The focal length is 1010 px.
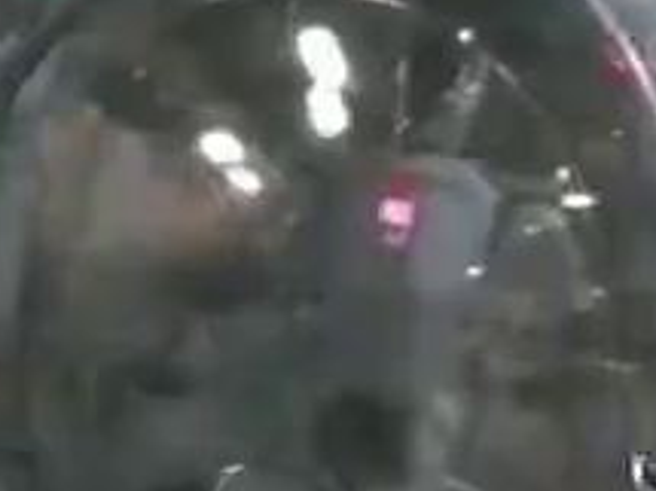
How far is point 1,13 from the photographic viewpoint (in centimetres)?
50.5

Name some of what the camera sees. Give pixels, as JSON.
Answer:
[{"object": "dryer door", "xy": [331, 190]}]

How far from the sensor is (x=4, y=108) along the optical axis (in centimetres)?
52.6

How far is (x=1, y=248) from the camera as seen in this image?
21.32 inches

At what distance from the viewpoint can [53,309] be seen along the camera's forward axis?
54.1cm

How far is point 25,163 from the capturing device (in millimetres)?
538
